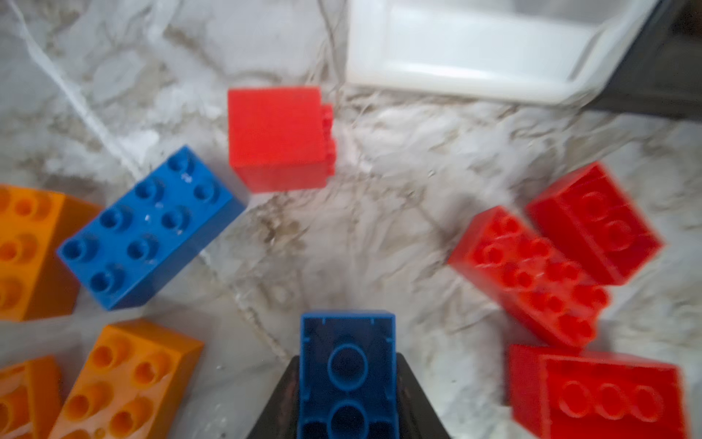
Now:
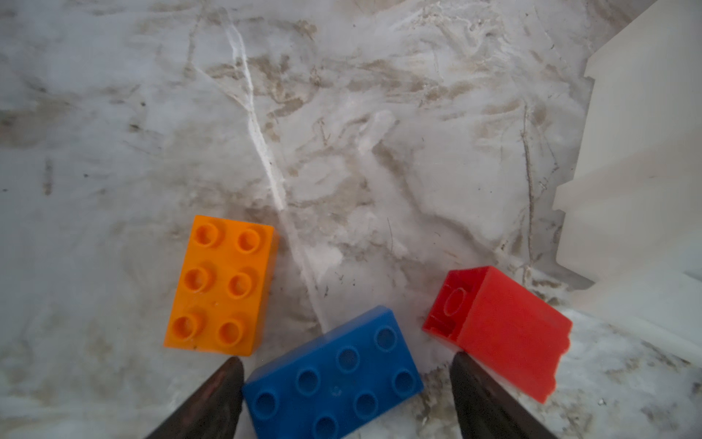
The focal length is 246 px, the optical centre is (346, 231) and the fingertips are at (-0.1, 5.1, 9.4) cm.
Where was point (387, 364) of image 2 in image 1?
[187, 184]
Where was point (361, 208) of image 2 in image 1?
[165, 88]
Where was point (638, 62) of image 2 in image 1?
out of view
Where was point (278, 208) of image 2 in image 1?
[82, 114]
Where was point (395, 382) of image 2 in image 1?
[194, 193]
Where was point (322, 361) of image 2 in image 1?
[126, 201]
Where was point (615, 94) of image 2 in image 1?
out of view
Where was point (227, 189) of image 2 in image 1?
[25, 113]
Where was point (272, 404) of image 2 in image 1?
[82, 249]
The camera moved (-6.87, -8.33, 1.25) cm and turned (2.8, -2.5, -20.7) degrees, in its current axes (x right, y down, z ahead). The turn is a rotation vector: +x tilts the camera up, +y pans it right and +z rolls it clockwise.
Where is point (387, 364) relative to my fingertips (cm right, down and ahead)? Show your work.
In image 1: (187, 184)
Lens distortion: small
Without the rotation = (187, 184) rotated by (-2.8, 2.5, 20.7) degrees = (227, 148)
Parallax in y = 148 − 364 = -216 px
Pixels from centre = 148 − 231 = -83 px
Depth = (focal length × move down − pixels from centre × move ahead) / parallax = (246 × (-8.33) − (-83) × 1.25) / (-216) = (-2049.18 − (-103.75)) / (-216) = -1945.43 / (-216) = 9.0 cm
Right of the camera ≈ 1.5 cm
Down from the camera ≈ 4.5 cm
From the fingertips = (right, down, depth) − fingertips = (1.5, 4.5, 9.0) − (-0.1, 5.1, 9.4) = (1.6, -0.6, -0.4) cm
Between the fingers? yes
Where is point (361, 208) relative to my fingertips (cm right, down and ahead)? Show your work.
In image 1: (165, 88)
Lens distortion: small
Without the rotation = (165, 88) rotated by (-2.8, 2.5, 20.7) degrees = (242, 58)
Parallax in y = 58 − 208 = -150 px
Pixels from centre = 58 − 231 = -173 px
Depth = (focal length × move down − pixels from centre × move ahead) / parallax = (246 × (-8.33) − (-173) × 1.25) / (-150) = (-2049.18 − (-216.25)) / (-150) = -1832.93 / (-150) = 12.2 cm
Right of the camera = (x − centre x) × depth / focal length = (361 − 346) × 12.2 / 246 = 0.7 cm
Down from the camera = (y − centre y) × depth / focal length = (208 − 231) × 12.2 / 246 = -1.1 cm
From the fingertips = (right, down, depth) − fingertips = (0.7, -1.1, 12.2) − (-0.1, 5.1, 9.4) = (0.8, -6.2, 2.8) cm
Between the fingers? no
